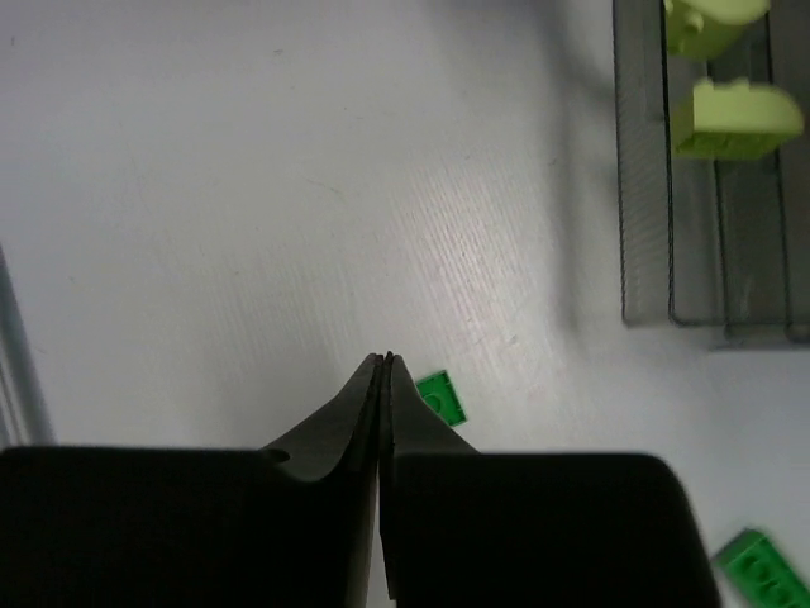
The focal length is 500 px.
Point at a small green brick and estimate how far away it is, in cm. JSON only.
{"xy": [437, 392], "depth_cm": 28.8}
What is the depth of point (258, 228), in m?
0.30
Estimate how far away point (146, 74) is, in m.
0.31
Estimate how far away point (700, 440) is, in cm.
28.9
